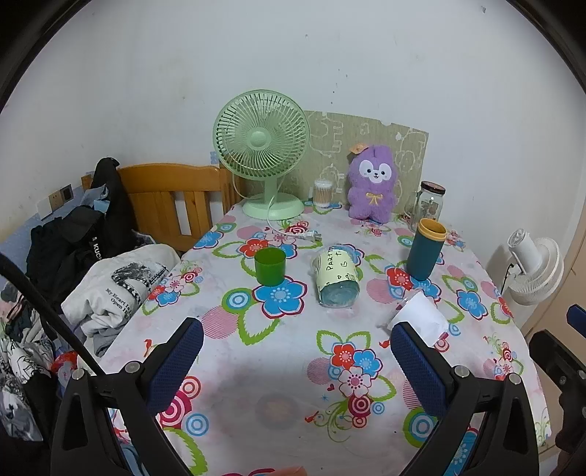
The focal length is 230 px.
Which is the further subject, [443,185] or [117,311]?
[443,185]

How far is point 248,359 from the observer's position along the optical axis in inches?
10.15

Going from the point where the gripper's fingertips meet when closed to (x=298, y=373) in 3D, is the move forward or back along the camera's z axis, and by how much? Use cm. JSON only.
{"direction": "forward", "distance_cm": 11.5}

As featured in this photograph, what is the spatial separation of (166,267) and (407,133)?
0.82m

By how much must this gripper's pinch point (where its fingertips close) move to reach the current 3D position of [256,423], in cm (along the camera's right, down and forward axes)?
(-4.1, 14.4, 5.8)

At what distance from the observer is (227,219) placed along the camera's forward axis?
22.71 inches

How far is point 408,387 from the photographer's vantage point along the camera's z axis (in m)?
0.22

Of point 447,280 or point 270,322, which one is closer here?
point 270,322

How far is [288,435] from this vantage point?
0.588 ft

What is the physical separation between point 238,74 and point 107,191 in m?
0.63

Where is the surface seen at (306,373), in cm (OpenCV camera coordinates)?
(1.3, 14.2, 24.6)

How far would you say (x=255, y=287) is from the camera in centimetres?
37.0

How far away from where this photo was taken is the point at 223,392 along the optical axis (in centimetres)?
21.6

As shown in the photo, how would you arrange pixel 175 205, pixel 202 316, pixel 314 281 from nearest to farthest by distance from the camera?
pixel 202 316
pixel 314 281
pixel 175 205

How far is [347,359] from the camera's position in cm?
26.3

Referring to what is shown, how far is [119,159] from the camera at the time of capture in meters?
0.70

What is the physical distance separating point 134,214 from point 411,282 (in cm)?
105.7

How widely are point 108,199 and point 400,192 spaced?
1.04 meters

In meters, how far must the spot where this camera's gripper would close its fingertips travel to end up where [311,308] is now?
0.21

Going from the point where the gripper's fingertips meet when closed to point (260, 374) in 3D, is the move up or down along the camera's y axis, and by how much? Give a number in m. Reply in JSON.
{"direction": "down", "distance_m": 0.107}

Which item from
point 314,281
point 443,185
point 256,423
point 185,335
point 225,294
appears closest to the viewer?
point 185,335

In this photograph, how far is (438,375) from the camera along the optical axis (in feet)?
0.21

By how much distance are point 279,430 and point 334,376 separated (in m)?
0.09

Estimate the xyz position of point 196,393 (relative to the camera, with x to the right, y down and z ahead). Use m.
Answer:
(-0.115, 0.161, 0.208)

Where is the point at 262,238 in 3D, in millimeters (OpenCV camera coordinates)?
(-74, -40, 503)

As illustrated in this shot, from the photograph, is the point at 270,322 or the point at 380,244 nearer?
the point at 270,322

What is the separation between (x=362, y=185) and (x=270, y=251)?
345mm
